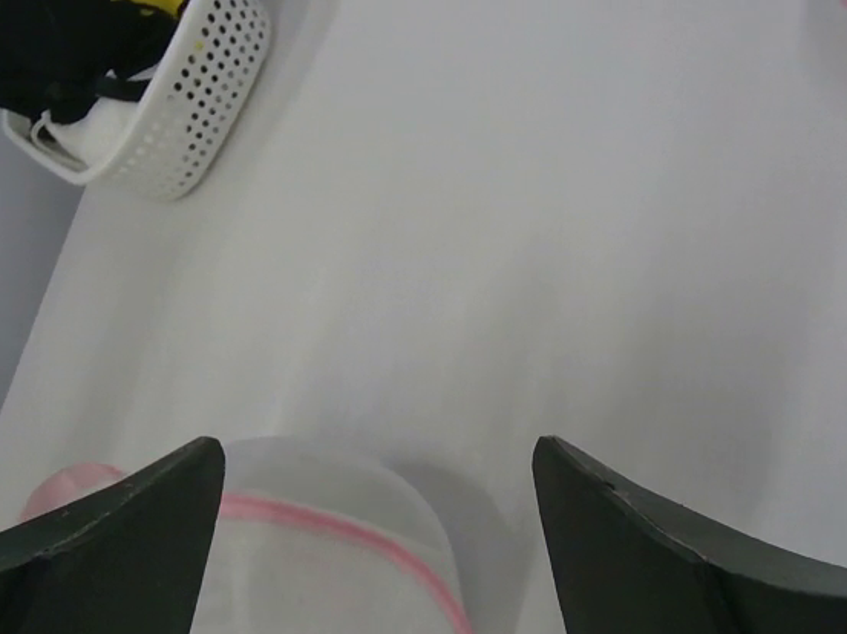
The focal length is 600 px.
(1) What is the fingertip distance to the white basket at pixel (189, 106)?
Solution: Close to 42.9 centimetres.
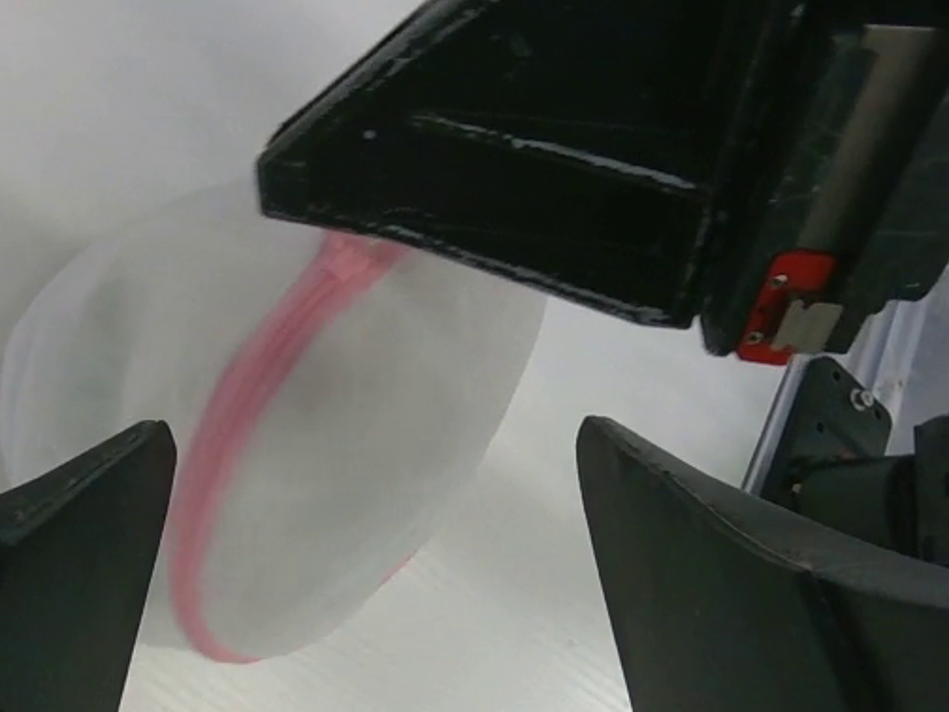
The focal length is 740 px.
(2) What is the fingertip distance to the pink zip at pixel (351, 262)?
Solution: Close to 19.2 centimetres.
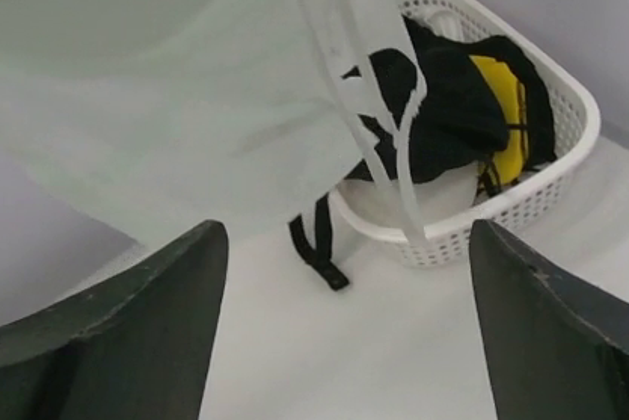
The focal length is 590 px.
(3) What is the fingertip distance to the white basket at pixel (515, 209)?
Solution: Close to 36.2 centimetres.
